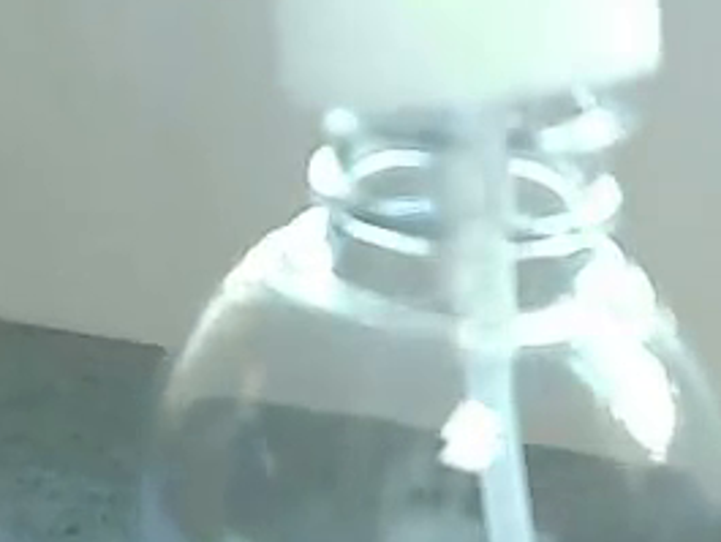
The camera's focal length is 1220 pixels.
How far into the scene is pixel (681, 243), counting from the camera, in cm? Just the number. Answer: 49.1
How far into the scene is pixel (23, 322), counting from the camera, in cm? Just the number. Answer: 70.4
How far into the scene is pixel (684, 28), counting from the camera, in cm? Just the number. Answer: 46.1
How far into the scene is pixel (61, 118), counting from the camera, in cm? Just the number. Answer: 63.4
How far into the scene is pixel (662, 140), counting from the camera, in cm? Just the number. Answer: 48.0
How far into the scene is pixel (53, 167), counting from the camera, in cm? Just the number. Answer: 65.1
